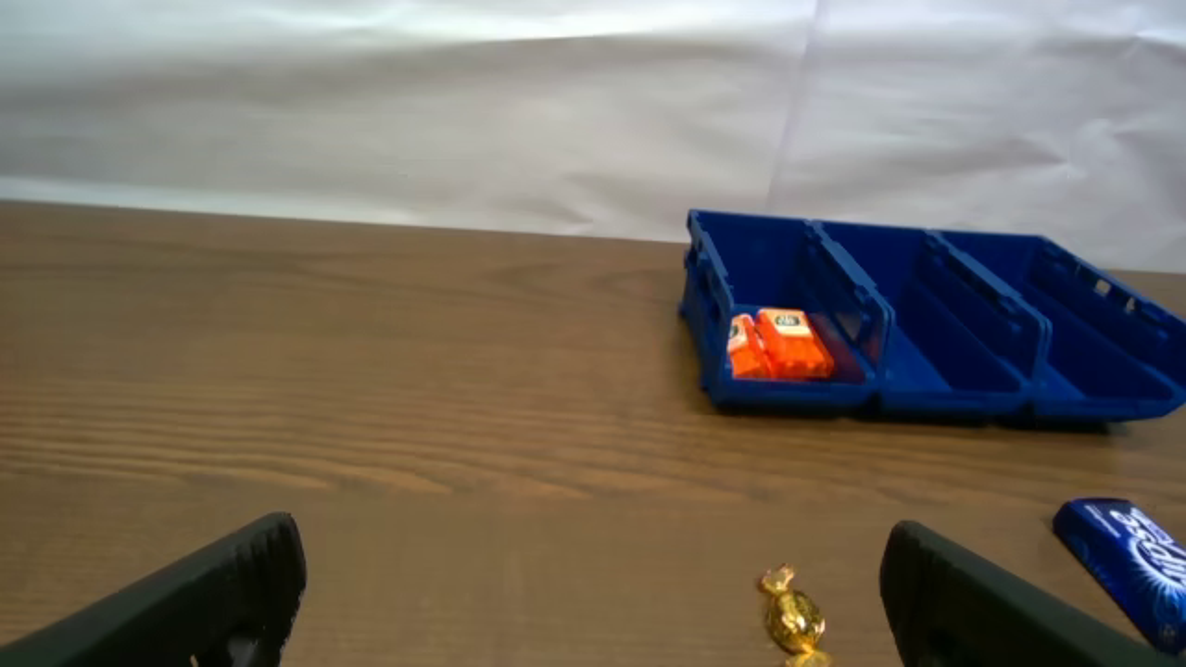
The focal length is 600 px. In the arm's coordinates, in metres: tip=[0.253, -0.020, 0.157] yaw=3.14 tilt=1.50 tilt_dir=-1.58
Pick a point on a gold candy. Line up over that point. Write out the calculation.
Gold candy: at (792, 612)
Going straight down, the gripper lands: below the picture
Offset right in the picture ≈ 0.099 m
Offset up in the picture ≈ 0.101 m
Picture right, in the arm's axes = (cos(yaw), sin(yaw)) = (cos(3.14), sin(3.14)) = (-1.000, 0.002)
Picture up, in the arm's axes = (-sin(yaw), cos(yaw)) = (-0.002, -1.000)
Move = offset right × picture right + offset up × picture up = 0.099 × (-1.000, 0.002) + 0.101 × (-0.002, -1.000) = (-0.099, -0.101) m
New position = tip + move = (0.253, -0.020) + (-0.099, -0.101) = (0.154, -0.121) m
Distance to move = √((-0.099)² + (-0.101)²) = 0.141 m
Lined up to begin with (within 0.02 m)? 0.141 ≥ 0.02, so no
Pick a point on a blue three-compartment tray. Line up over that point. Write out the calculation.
Blue three-compartment tray: at (977, 327)
Going straight down, the gripper lands: below the picture
Offset right in the picture ≈ 0.265 m
Offset up in the picture ≈ 0.308 m
Picture right, in the arm's axes = (cos(yaw), sin(yaw)) = (cos(3.14), sin(3.14)) = (-1.000, 0.002)
Picture up, in the arm's axes = (-sin(yaw), cos(yaw)) = (-0.002, -1.000)
Move = offset right × picture right + offset up × picture up = 0.265 × (-1.000, 0.002) + 0.308 × (-0.002, -1.000) = (-0.266, -0.307) m
New position = tip + move = (0.253, -0.020) + (-0.266, -0.307) = (-0.013, -0.327) m
Distance to move = √((-0.266)² + (-0.307)²) = 0.406 m
Lined up to begin with (within 0.02 m)? 0.406 ≥ 0.02, so no
